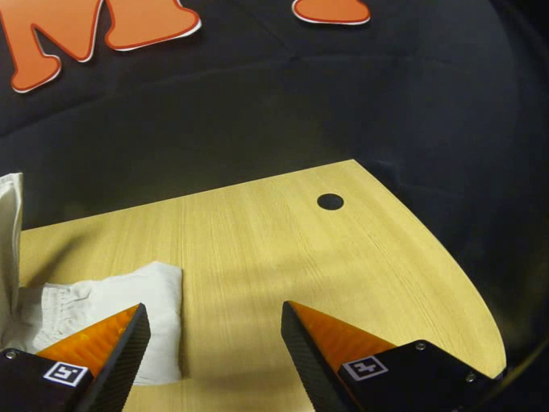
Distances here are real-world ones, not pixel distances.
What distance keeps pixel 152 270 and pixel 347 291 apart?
1.011 ft

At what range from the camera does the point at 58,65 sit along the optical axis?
25.0 cm

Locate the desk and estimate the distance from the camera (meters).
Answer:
(294, 257), 0.415 meters

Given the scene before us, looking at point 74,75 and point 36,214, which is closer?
point 74,75

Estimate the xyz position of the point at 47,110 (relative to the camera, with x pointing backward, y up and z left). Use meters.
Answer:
(-0.304, 0.203, 0.400)

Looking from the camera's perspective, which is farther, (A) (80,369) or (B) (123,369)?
(B) (123,369)

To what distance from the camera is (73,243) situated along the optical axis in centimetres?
49.5

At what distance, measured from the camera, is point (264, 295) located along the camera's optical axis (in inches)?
14.21

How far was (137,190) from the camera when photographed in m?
0.530

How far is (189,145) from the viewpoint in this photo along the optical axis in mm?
474

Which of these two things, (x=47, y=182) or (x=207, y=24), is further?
(x=47, y=182)

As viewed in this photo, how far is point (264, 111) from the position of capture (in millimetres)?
459

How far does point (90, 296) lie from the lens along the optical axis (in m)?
0.337

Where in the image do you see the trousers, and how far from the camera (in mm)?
[94, 304], 323 mm

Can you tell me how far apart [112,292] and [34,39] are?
20.61 inches

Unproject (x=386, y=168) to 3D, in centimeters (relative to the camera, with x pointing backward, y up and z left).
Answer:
(-61.8, 10.2, -29.4)

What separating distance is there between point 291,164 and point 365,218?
0.722ft

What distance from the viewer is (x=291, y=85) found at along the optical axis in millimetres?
428

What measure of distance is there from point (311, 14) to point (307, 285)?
0.500 meters
